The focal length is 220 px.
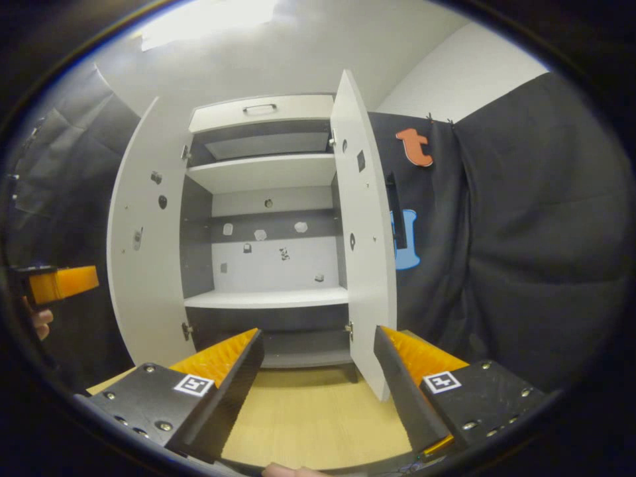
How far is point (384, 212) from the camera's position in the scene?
291 mm

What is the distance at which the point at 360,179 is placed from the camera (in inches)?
14.73

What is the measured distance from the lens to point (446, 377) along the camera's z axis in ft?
0.200

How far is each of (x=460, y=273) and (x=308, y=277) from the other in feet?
2.435

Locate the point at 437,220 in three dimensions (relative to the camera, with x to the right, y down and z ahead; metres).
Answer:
(0.566, -0.097, 0.893)

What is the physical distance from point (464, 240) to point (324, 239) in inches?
26.95

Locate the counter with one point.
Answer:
(309,411)

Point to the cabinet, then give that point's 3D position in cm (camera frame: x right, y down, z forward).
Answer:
(264, 218), at (-21.4, -8.9, 82.3)

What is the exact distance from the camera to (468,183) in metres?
0.866

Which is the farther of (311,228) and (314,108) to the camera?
(311,228)

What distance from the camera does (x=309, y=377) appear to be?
55.0 cm

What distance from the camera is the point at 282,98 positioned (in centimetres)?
57.1

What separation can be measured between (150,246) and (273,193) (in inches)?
21.49

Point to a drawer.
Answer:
[260,109]

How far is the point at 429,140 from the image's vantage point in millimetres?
932

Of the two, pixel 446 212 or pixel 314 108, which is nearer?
pixel 314 108

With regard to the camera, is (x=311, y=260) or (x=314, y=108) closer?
(x=314, y=108)

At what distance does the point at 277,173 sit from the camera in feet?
2.196

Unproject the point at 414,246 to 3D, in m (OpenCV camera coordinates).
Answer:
(0.442, 0.041, 0.904)

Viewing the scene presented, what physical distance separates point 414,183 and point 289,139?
615 millimetres
